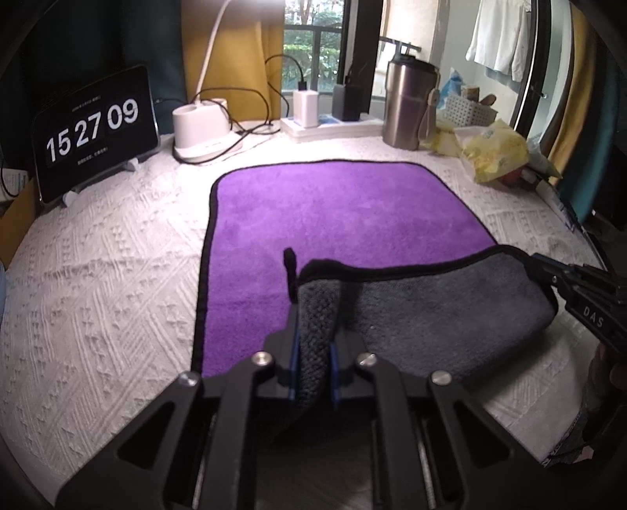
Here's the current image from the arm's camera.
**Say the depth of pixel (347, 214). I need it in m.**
The camera is 0.224 m from pixel (347, 214).

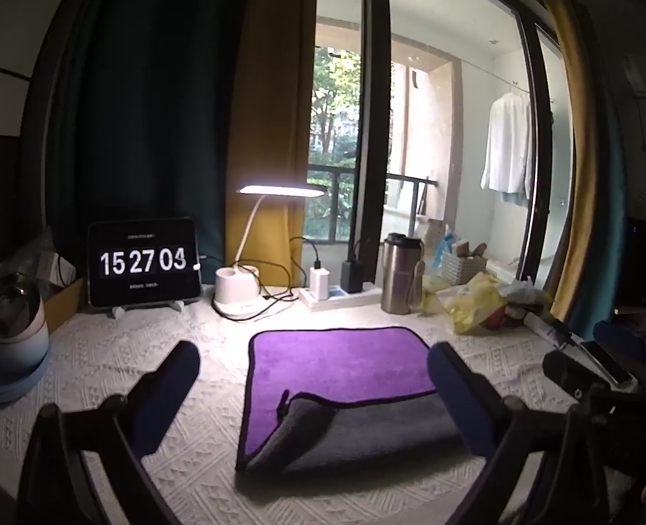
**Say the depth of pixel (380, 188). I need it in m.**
The camera is 0.719 m from pixel (380, 188).

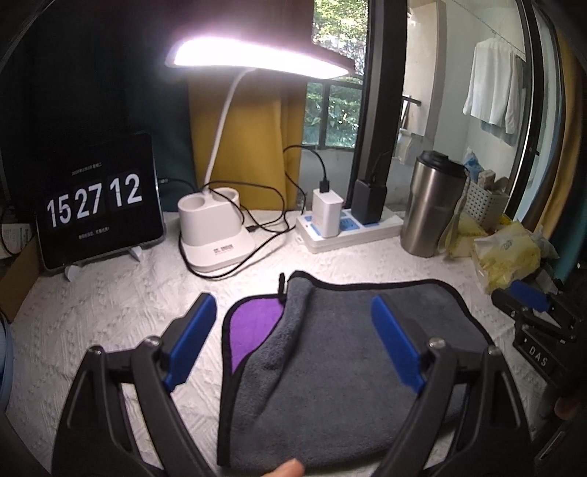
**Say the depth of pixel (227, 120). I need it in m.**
The camera is 0.256 m from pixel (227, 120).

